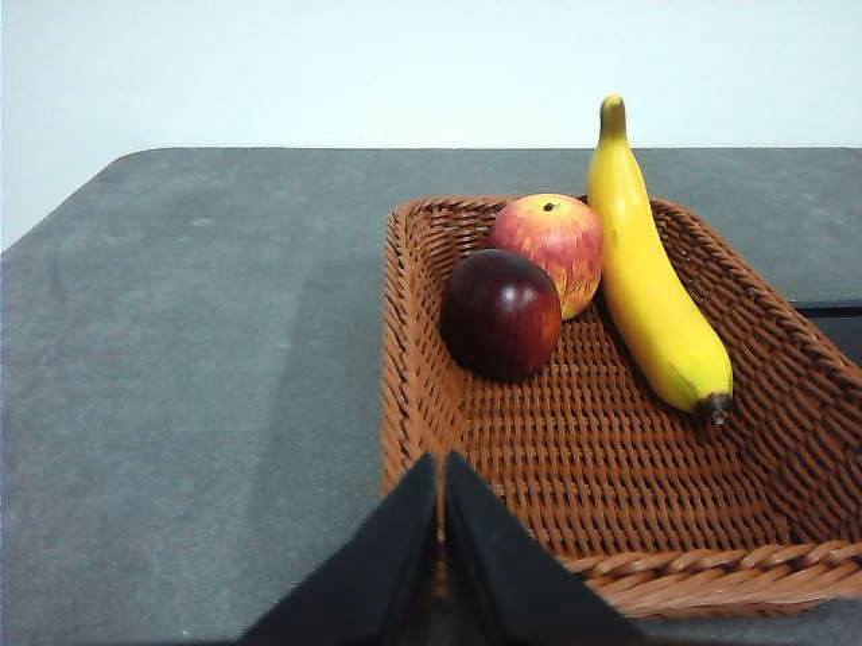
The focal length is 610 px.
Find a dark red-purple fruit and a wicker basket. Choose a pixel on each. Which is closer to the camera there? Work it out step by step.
Dark red-purple fruit: at (501, 319), depth ≈ 29.5 cm
Wicker basket: at (683, 518), depth ≈ 25.4 cm
Comparison: 25.4 < 29.5
Answer: wicker basket
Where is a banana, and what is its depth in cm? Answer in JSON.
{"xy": [680, 355], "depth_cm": 29.1}
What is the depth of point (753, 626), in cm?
22.0
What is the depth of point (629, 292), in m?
0.336
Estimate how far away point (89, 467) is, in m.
0.278
